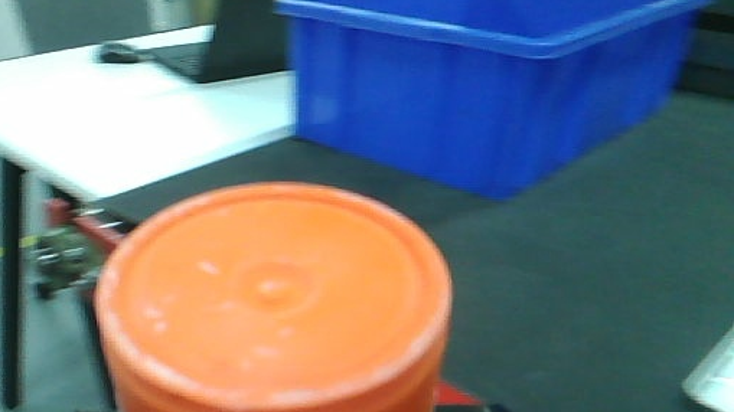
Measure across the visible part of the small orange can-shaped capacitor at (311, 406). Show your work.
Actual size: about 4.1 cm
Edges: (117, 406), (434, 406)
Size in pixels = 434 - 117 = 317 px
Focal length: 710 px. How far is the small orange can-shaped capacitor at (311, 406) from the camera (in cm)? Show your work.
Depth = focal length * actual size / size in pixels = 710 * 4.1 / 317 = 9.2 cm
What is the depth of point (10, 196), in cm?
124.8
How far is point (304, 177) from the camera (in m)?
0.885
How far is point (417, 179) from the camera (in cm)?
86.4
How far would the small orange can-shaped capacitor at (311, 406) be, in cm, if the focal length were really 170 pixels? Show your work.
Depth = focal length * actual size / size in pixels = 170 * 4.1 / 317 = 2.2 cm
